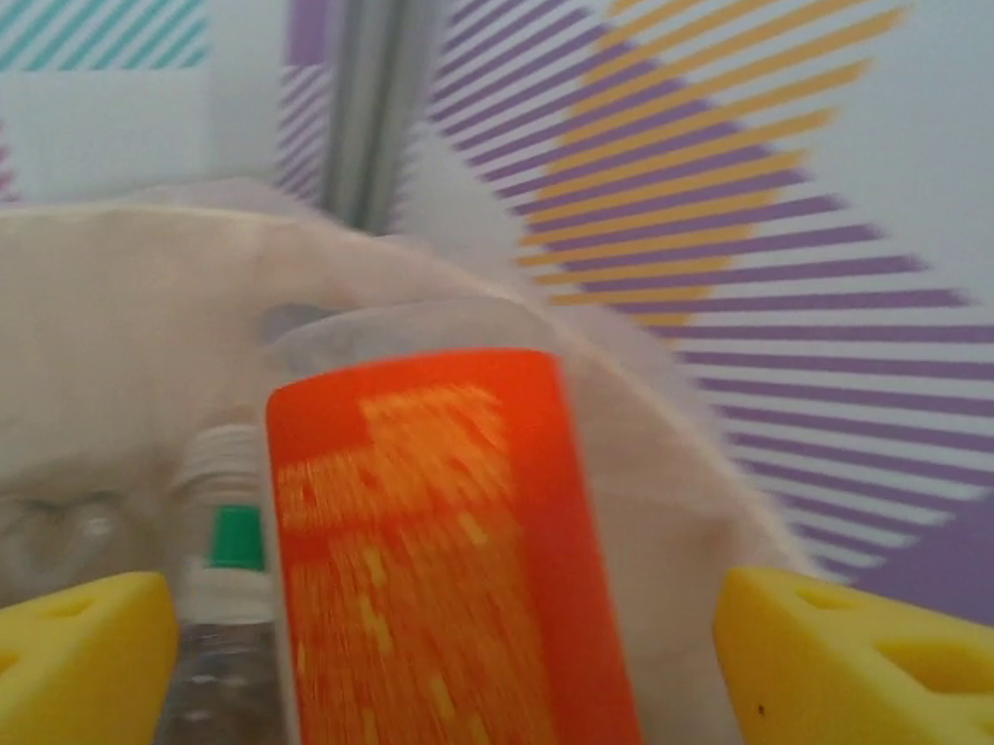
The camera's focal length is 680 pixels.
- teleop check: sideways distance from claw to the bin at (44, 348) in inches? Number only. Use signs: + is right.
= -4
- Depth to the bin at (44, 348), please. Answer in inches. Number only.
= 7
